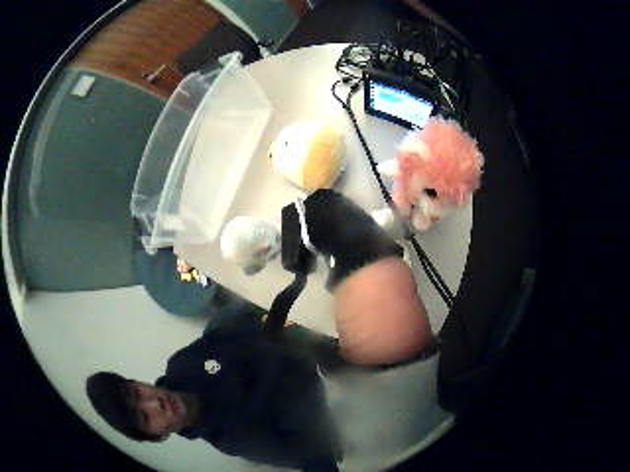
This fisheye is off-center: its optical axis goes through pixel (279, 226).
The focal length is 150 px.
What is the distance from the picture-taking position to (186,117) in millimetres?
357

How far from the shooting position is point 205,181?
0.28 m

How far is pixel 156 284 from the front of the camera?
98.6 cm

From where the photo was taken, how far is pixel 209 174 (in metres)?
0.28

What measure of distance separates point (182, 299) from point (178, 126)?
116.7cm

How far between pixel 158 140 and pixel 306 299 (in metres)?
0.58

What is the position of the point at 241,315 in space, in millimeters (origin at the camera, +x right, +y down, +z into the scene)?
(-165, 388, 587)

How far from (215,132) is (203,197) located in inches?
5.33

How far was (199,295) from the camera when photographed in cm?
95.3

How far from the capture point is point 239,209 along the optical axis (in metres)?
0.37

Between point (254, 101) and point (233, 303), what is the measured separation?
82.7 centimetres

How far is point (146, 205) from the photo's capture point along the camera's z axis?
0.39m

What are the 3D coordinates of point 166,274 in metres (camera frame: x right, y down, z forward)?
(-0.922, 0.398, 1.029)

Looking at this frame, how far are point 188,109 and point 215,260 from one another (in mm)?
471

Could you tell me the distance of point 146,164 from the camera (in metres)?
0.34

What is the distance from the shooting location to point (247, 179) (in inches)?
14.35

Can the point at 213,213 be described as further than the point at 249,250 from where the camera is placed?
Yes

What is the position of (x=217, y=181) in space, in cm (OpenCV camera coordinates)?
(-13.4, -9.6, 31.1)

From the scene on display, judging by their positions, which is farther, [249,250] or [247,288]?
[247,288]

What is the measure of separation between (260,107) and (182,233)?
0.34 meters
